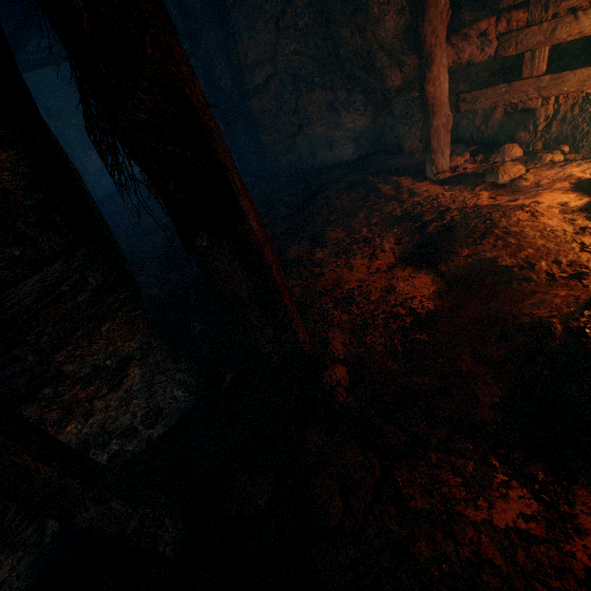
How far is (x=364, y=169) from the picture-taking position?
6.06 metres

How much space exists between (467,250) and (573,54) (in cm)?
308

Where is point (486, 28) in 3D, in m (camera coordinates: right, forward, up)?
(2.64, 4.18, 3.68)

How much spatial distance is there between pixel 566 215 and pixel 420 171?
2.70 meters

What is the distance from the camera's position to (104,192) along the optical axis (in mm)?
13125

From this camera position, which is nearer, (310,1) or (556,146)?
(556,146)

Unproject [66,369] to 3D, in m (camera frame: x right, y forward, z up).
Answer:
(-1.60, 2.13, -0.51)

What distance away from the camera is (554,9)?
330 centimetres

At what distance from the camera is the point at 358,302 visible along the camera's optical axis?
3235 millimetres

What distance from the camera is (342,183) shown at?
18.5ft

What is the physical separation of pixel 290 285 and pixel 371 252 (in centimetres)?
115

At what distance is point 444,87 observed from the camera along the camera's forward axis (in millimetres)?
4190

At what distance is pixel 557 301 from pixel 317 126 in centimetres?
584

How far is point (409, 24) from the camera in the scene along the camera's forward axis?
4.45 metres

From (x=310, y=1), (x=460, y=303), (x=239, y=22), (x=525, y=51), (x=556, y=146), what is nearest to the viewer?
(x=460, y=303)

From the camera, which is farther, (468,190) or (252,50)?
(252,50)

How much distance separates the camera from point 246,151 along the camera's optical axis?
8.10 m

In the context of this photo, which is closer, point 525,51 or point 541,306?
point 541,306

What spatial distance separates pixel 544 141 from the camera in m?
4.35

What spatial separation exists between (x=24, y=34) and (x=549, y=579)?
10.3 meters

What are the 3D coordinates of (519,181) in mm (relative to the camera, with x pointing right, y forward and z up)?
(2891, 3913, 1466)

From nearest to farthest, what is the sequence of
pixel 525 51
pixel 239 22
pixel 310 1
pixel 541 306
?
pixel 541 306 < pixel 525 51 < pixel 310 1 < pixel 239 22

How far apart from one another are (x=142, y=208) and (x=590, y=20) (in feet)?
32.6
